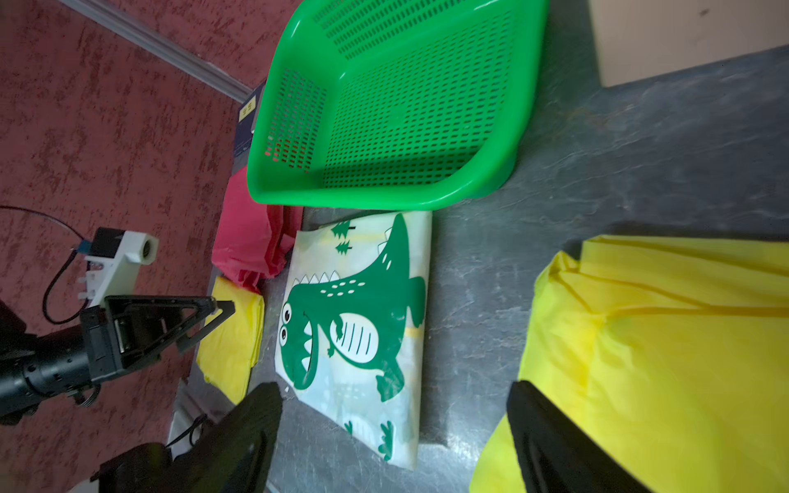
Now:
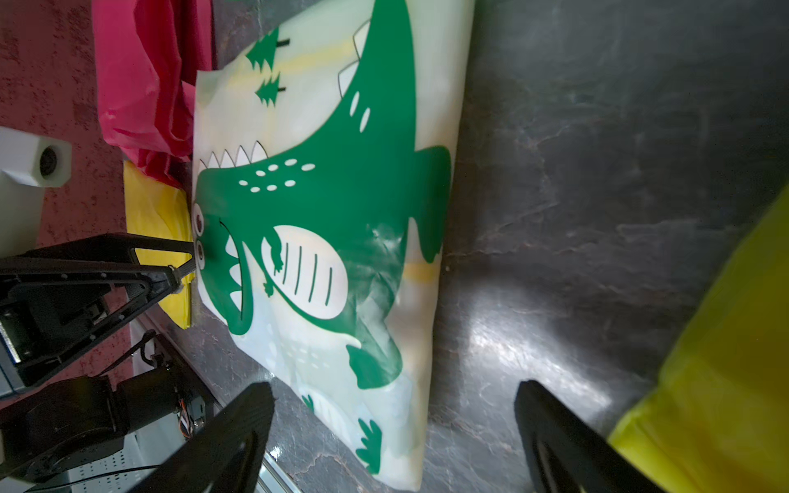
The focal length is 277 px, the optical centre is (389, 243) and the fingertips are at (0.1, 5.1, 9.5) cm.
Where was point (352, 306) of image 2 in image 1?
[380, 352]
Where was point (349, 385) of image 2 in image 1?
[376, 402]
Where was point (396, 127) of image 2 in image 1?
[402, 268]
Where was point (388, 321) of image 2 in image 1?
[397, 358]
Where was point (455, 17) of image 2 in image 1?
[423, 229]
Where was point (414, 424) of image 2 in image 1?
[411, 421]
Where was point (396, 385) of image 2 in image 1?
[401, 394]
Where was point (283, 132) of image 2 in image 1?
[349, 267]
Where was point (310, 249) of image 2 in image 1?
[359, 324]
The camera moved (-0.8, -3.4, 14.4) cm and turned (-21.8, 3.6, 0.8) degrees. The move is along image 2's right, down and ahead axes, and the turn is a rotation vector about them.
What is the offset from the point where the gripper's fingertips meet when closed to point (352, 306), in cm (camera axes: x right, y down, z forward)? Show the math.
Same point in image 1: (380, 352)
Lens distortion: small, but non-square pixels can throw off triangulation
Depth ~ 12.8 cm
Right of the camera ~ -1.7 cm
Down from the camera ~ 2.7 cm
From the fingertips = (right, down, depth) - fingertips = (-1.7, 2.7, 12.8) - (0.1, 5.1, 9.5) = (-1.8, -2.4, 3.3) cm
Would closing now pinch that exact spot? no
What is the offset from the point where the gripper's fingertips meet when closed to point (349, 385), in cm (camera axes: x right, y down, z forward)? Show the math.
Same point in image 1: (376, 402)
Lens distortion: small
With the camera's turn undone = (376, 402) rotated by (21.8, -3.6, -0.8) degrees = (362, 283)
Disparity in y = 283 - 385 = -102 px
Pixels from centre = 283 - 243 = 40 px
Depth = (focal length * move down - pixels from centre * move ahead) / disparity = (277 * (-3.4) - 40 * 14.4) / (-102) = (-941.8 - 576) / (-102) = -1517.8 / (-102) = 14.9 cm
Right of the camera ~ -2.2 cm
Down from the camera ~ 7.1 cm
From the fingertips = (right, down, depth) - fingertips = (-2.2, 7.1, 14.9) - (0.1, 5.1, 9.5) = (-2.3, 2.0, 5.4) cm
Would closing now pinch that exact spot? no
